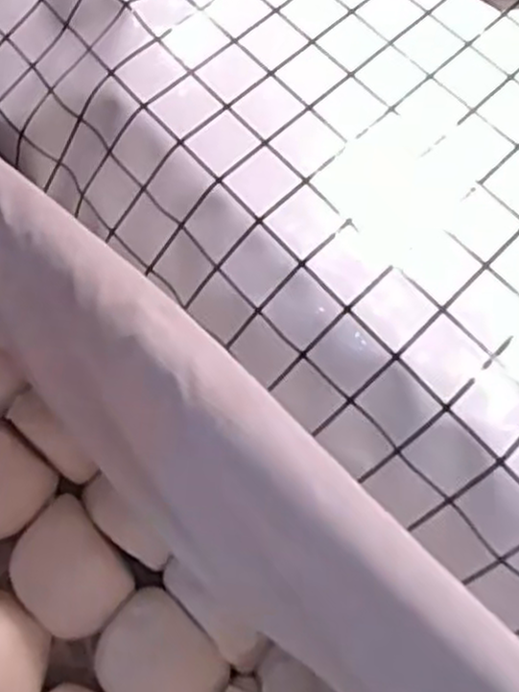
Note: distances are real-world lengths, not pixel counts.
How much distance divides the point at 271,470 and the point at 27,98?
12.72 inches

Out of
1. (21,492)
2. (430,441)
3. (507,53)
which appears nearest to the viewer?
(430,441)

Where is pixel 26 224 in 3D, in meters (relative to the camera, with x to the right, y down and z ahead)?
(-0.130, -0.067, 0.406)

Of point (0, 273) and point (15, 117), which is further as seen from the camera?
point (15, 117)

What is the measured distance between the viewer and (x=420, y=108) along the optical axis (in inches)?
19.45

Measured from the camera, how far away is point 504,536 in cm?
45.6

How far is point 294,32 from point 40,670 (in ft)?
1.591

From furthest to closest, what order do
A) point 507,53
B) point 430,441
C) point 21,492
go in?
point 21,492 > point 507,53 > point 430,441

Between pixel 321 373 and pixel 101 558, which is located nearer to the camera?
pixel 321 373

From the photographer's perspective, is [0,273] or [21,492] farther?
[21,492]

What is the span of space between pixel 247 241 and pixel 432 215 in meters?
0.114

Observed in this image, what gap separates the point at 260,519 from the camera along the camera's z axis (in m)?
0.431

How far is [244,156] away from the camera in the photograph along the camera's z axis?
0.471 meters

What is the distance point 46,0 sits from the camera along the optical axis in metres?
0.521

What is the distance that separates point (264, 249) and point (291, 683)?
0.310 metres

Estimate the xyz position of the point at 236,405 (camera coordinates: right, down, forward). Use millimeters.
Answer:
(-13, 26, 395)

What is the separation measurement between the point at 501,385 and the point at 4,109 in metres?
0.382

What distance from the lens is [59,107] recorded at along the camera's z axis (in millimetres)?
506

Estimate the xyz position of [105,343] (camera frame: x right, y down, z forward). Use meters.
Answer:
(-0.084, -0.002, 0.412)

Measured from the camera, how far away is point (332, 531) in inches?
15.18

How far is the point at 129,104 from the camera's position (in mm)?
477

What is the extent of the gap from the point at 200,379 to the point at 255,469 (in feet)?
0.162

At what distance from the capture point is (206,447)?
414 mm
